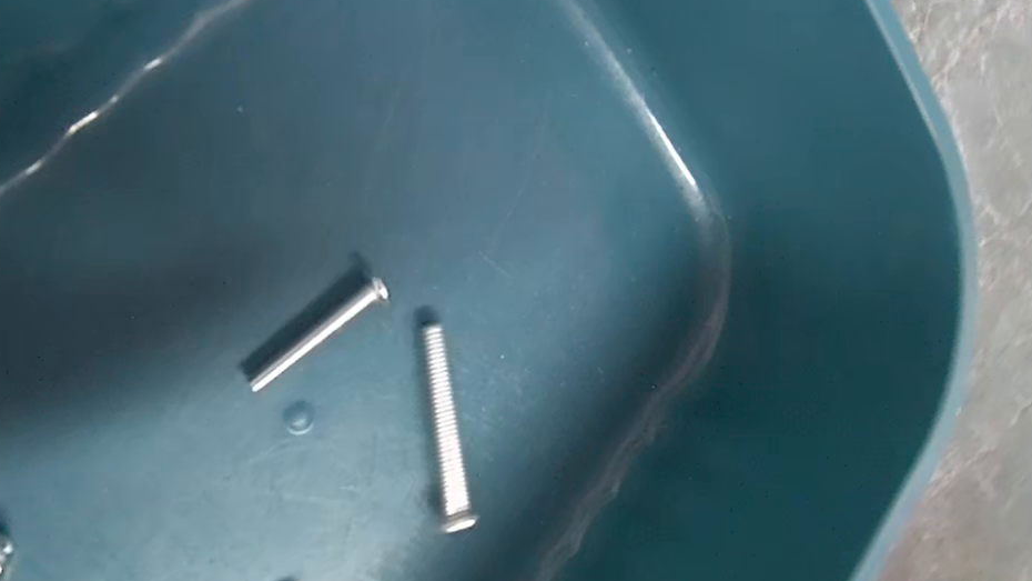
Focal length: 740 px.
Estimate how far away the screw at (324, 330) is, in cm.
14.1
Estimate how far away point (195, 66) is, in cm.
13.9
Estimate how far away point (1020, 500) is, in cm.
26.9
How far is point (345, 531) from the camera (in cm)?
15.4
